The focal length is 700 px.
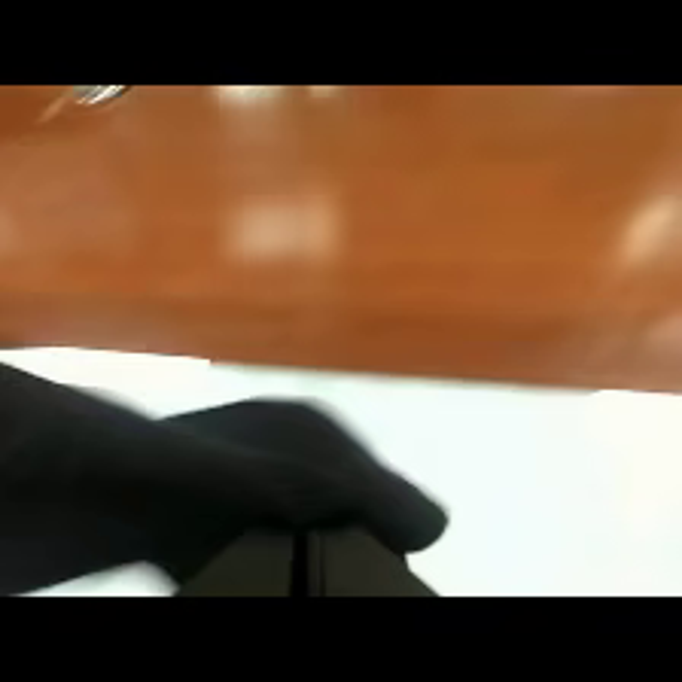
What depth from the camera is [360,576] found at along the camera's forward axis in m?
0.139

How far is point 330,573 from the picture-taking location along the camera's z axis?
14.7 centimetres

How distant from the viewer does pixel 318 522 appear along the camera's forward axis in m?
0.173

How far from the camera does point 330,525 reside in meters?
0.170

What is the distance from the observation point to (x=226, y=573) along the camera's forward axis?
0.140 meters
